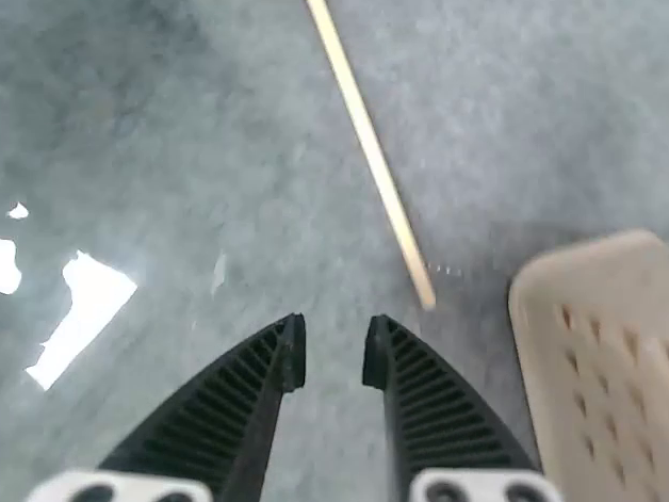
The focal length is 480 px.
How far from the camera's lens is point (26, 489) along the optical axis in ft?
0.602

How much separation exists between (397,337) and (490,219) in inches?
3.87

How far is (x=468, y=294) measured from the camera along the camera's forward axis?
0.199 m

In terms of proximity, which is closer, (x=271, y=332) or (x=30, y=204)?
(x=271, y=332)

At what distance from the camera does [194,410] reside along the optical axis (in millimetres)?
94

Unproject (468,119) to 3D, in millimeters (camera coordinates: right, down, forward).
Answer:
(54, -53, 195)

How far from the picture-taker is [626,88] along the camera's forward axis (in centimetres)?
20.2

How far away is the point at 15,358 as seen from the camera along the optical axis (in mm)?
180

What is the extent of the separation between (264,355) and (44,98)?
134 mm

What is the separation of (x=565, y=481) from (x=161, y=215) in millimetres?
195

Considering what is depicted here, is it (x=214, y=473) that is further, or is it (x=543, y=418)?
(x=543, y=418)

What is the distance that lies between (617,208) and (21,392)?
0.249m

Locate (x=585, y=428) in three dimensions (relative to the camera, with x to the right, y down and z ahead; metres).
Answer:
(0.088, 0.063, 0.168)

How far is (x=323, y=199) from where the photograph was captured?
0.624ft

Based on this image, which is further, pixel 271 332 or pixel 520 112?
pixel 520 112

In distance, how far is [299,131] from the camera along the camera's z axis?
0.617ft

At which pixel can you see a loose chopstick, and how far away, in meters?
(371, 150), 0.190 meters

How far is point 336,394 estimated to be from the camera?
19.5 cm
